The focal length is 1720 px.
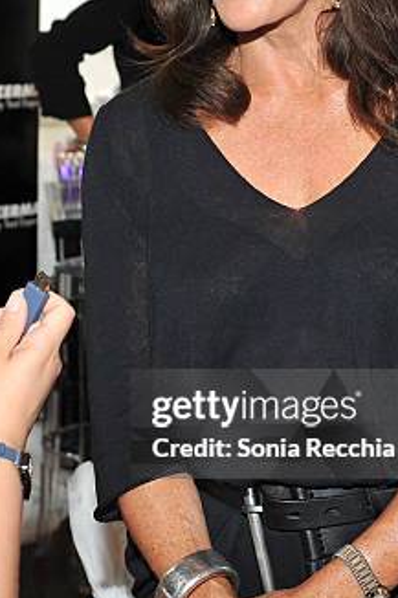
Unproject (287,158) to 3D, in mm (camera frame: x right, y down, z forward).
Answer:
(91, -145, 1777)

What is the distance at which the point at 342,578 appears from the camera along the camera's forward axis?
165 cm

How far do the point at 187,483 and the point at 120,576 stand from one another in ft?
3.89

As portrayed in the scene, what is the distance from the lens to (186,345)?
174 cm

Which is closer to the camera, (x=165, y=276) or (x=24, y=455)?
(x=24, y=455)

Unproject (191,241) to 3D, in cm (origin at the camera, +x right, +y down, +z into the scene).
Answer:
(-1, -6, 174)

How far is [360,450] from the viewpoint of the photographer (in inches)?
67.1

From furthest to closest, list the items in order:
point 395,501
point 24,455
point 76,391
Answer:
point 76,391 > point 395,501 > point 24,455

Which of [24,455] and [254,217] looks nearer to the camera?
[24,455]

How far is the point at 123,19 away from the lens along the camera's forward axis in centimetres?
380

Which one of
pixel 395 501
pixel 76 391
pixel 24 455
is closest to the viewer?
pixel 24 455

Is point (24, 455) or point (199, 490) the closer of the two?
point (24, 455)

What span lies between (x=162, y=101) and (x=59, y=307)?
1.56 feet

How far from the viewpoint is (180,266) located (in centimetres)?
174

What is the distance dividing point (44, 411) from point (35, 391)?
396cm

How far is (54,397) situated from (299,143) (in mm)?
3299

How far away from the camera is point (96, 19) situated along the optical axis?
13.8ft

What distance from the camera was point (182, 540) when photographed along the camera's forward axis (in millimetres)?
1707

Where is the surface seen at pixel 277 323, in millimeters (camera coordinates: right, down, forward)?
(78, 24, 1699)

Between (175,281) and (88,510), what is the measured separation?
51.2 inches

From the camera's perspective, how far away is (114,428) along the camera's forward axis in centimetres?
175

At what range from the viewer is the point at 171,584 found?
168 cm

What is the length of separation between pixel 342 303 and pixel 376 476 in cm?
18
